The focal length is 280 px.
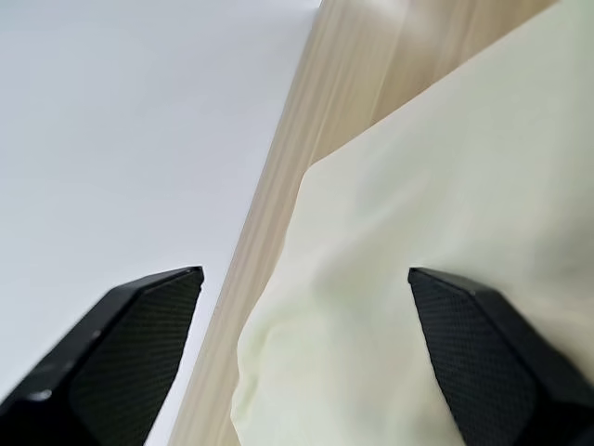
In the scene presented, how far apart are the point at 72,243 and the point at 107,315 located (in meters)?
0.475

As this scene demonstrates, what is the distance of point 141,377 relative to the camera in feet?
0.217

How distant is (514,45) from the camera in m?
0.112

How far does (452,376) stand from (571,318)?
3.4 cm

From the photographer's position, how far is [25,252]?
401 mm

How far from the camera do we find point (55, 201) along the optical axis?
1.357ft

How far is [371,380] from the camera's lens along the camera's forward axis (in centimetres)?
11.8

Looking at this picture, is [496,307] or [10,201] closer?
[496,307]

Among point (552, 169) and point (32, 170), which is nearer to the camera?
point (552, 169)

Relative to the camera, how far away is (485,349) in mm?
61

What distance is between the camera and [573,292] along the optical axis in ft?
0.254

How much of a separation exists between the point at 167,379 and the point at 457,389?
78mm

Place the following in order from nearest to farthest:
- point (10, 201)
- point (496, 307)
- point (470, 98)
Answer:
point (496, 307)
point (470, 98)
point (10, 201)

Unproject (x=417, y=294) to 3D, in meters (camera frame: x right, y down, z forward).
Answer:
(0.038, 0.018, 0.093)

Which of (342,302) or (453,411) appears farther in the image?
(342,302)

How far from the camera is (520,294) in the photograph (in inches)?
3.35

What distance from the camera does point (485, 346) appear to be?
0.200ft

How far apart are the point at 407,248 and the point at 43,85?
562 mm

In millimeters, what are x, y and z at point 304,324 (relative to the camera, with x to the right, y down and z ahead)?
(2, 47, 156)

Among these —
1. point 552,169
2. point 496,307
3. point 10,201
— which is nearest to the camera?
point 496,307

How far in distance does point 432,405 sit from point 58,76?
23.46 inches

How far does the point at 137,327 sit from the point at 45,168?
1.629ft

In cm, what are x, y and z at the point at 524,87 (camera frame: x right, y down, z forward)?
(8.4, -5.7, 10.5)
